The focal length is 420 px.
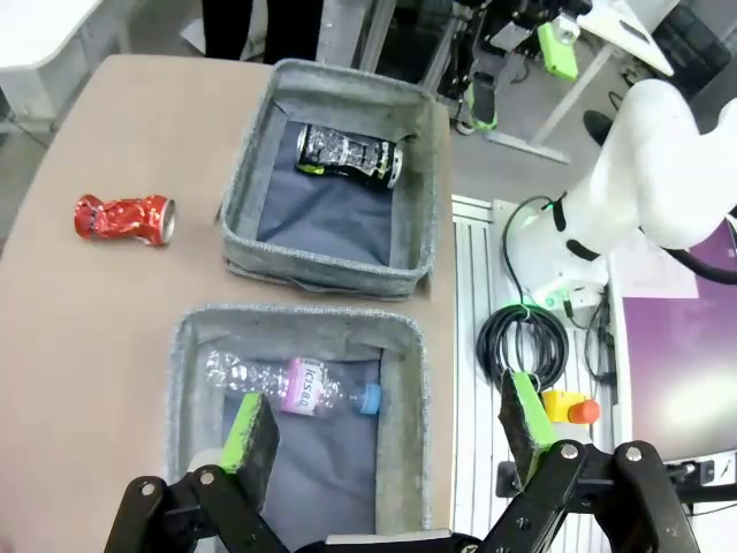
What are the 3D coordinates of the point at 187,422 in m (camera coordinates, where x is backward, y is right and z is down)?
(-0.316, -0.153, 0.117)

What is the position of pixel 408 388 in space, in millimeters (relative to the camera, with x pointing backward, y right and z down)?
(-376, 37, 97)

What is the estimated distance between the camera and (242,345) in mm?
379

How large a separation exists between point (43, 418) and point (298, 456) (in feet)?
0.956

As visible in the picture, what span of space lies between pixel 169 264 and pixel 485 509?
0.433 meters

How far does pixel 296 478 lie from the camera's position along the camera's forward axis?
14.60 inches

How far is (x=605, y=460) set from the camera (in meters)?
0.087

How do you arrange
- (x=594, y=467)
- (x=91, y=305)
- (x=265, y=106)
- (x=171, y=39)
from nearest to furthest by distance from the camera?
(x=594, y=467)
(x=91, y=305)
(x=265, y=106)
(x=171, y=39)

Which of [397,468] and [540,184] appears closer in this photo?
[397,468]

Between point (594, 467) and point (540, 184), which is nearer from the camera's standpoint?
point (594, 467)

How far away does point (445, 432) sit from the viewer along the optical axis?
411mm

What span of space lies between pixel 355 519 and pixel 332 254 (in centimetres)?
27.2

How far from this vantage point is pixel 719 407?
1.604 ft

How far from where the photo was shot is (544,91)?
176.7 centimetres

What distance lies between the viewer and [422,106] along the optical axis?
1.605 feet

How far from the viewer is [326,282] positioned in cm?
40.7

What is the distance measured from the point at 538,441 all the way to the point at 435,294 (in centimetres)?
35.7

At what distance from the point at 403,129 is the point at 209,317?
0.332 m

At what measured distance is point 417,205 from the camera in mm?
444

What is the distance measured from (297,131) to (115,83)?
0.282 m

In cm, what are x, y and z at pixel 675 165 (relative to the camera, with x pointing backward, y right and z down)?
(-27.5, 25.8, -9.9)

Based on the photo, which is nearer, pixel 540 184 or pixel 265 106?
pixel 265 106

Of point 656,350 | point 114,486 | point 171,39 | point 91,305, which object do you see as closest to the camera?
point 114,486
